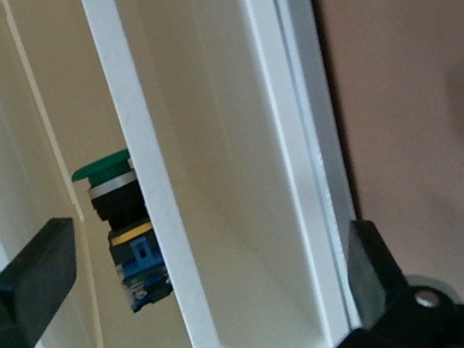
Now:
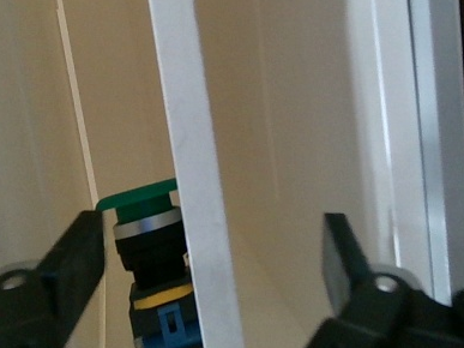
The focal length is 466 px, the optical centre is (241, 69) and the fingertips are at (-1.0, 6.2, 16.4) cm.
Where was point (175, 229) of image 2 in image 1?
[135, 185]
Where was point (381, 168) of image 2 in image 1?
[275, 124]
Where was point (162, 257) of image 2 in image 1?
[128, 205]
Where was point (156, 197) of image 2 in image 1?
[117, 163]
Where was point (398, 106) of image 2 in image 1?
[279, 80]
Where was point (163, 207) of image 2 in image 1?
[123, 169]
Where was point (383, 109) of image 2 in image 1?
[269, 83]
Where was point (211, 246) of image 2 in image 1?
[162, 199]
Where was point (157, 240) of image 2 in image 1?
[123, 194]
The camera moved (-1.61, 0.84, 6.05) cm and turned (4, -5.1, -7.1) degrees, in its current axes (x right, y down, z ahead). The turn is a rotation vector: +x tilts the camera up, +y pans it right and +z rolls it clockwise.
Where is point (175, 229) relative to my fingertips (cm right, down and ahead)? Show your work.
Same point in image 1: (135, 185)
Lens distortion: small
Without the rotation = (135, 185) rotated by (-4, 5.1, 7.1) degrees = (161, 206)
Disparity in y = 206 − 229 = -23 px
Pixels from centre = 206 − 69 = 137 px
Depth = (focal length × move down − pixels from centre × move ahead) / disparity = (466 × 0.84 − 137 × 6.05) / (-23) = (391.44 − 828.85) / (-23) = -437.41 / (-23) = 19.0 cm
Right of the camera = (x − centre x) × depth / focal length = (175 − 241) × 19.0 / 466 = -2.7 cm
Down from the camera = (y − centre y) × depth / focal length = (229 − 69) × 19.0 / 466 = 6.5 cm
From the fingertips = (right, down, depth) − fingertips = (-2.7, 6.5, 19.0) − (-1.0, 6.2, 16.4) = (-1.7, 0.3, 2.6) cm
If I closed now, would that point be between the fingertips? no
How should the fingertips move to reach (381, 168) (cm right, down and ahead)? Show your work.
Same point in image 1: (275, 124)
Lens distortion: small
Without the rotation = (275, 124) rotated by (-4, 5.1, 7.1) degrees = (308, 164)
Disparity in x = 308 − 381 = -73 px
Pixels from centre = 308 − 241 = 67 px
Depth = (focal length × move right − pixels from centre × move ahead) / disparity = (466 × (-1.61) − 67 × 6.05) / (-73) = (-750.26 − 405.35) / (-73) = -1155.61 / (-73) = 15.8 cm
Right of the camera = (x − centre x) × depth / focal length = (381 − 241) × 15.8 / 466 = 4.7 cm
Down from the camera = (y − centre y) × depth / focal length = (168 − 69) × 15.8 / 466 = 3.4 cm
From the fingertips = (right, down, depth) − fingertips = (4.7, 3.4, 15.8) − (-1.0, 6.2, 16.4) = (5.7, -2.8, -0.6) cm
If I closed now, would that point be between the fingertips? no
